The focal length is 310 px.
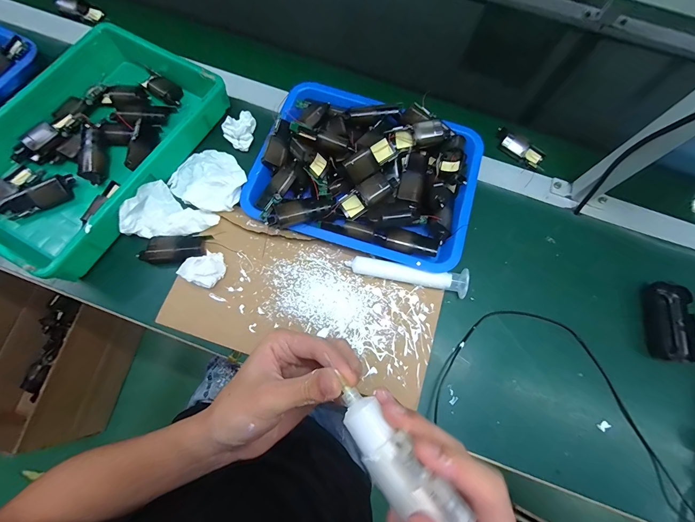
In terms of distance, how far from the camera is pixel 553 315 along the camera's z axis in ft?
1.527

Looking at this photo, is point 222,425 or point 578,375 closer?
point 222,425

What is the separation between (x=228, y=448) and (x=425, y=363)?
0.277 m

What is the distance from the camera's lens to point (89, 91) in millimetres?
517

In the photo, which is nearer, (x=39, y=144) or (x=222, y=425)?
(x=222, y=425)

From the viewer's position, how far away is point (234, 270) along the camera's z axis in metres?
0.456

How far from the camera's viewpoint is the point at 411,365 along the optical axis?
0.421 meters

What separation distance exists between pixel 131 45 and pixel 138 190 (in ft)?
0.929

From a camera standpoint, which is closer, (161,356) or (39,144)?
(39,144)

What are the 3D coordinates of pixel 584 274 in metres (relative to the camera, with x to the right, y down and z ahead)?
(0.370, 0.022, 0.486)

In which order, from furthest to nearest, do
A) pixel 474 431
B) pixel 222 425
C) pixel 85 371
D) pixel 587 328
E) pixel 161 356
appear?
pixel 161 356
pixel 85 371
pixel 587 328
pixel 474 431
pixel 222 425

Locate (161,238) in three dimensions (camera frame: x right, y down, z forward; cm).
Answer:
(-27.2, -3.2, 45.5)

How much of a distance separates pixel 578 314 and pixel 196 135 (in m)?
0.655

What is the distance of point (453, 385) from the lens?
1.379ft

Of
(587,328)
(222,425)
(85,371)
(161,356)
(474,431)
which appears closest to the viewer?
(222,425)

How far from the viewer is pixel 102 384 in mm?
1010

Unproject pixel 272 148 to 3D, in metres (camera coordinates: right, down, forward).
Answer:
(-0.117, -0.173, 0.482)

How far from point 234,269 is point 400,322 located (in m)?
0.252

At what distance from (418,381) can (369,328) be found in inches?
3.68

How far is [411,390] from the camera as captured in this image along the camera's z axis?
41.0 cm

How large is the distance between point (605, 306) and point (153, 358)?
1.279 m

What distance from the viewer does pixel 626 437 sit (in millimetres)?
410

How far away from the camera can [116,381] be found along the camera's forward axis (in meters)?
1.039
